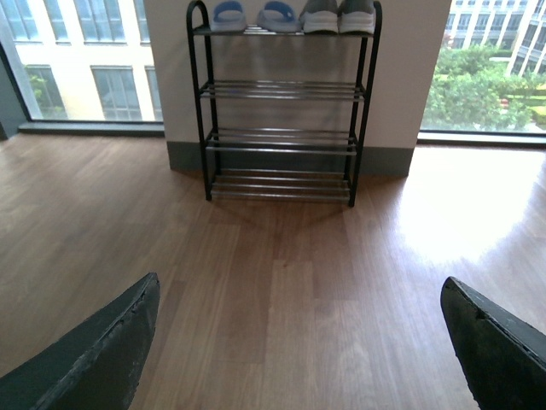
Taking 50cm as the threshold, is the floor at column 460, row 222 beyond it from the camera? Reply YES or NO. YES
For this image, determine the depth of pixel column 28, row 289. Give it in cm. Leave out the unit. 78
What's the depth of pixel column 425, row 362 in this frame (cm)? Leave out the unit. 64
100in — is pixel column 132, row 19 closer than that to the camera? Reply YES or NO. YES
